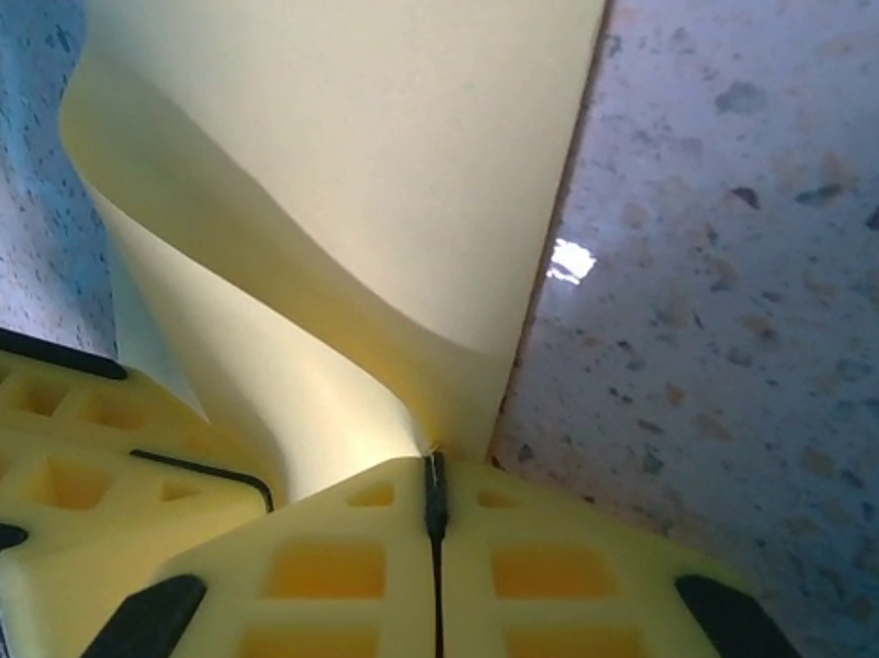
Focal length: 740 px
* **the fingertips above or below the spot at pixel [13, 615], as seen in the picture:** above
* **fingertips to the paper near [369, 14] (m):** 0.06
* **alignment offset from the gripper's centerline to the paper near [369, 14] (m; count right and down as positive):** -0.01, -0.06
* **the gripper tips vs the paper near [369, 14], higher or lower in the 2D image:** lower
